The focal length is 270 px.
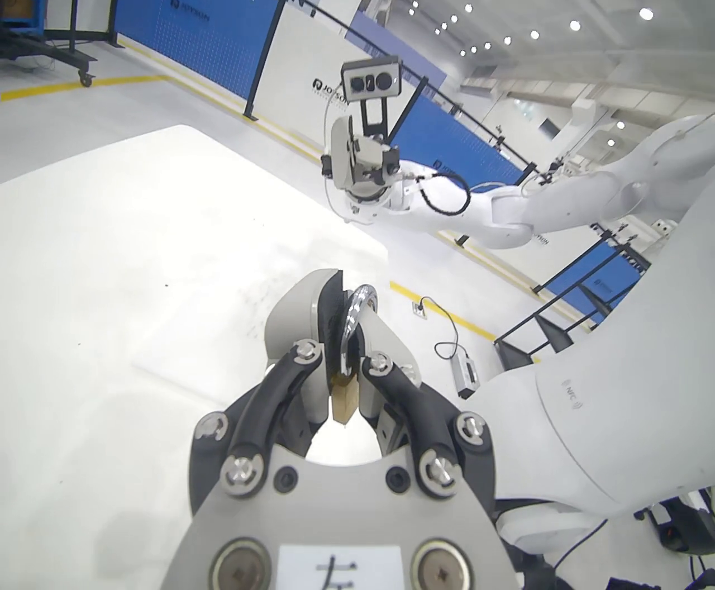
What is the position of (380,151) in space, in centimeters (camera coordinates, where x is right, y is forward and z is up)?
(3.4, 27.8, 15.2)

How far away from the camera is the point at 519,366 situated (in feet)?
6.991

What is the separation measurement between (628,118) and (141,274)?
20.635ft

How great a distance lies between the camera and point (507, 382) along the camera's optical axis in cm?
39.4

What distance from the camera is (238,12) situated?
2.248m

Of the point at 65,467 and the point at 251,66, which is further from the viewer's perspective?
the point at 251,66

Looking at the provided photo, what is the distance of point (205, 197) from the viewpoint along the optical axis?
47.7 cm

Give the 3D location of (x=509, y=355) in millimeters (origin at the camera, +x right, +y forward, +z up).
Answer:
(1326, 2159, -488)

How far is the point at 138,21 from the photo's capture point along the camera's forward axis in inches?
89.24

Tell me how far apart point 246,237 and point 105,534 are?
40.4 centimetres

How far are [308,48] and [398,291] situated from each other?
98.36 inches

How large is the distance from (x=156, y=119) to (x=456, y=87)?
6.115 metres

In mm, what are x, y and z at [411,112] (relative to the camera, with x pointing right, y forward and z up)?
(676, 2782, 1960)

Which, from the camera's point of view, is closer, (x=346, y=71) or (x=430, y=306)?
(x=346, y=71)

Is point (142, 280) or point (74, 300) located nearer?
point (74, 300)

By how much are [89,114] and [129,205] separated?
6.791 ft

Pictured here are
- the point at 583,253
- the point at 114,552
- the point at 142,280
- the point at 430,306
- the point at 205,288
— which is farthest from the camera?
the point at 583,253

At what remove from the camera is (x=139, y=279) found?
315 mm

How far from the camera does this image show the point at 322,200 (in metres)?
2.515

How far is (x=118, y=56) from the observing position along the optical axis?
7.446 feet

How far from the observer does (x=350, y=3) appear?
319.6cm

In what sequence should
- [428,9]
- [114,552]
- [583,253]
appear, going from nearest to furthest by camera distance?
[114,552] → [583,253] → [428,9]

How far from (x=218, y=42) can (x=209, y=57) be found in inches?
6.72
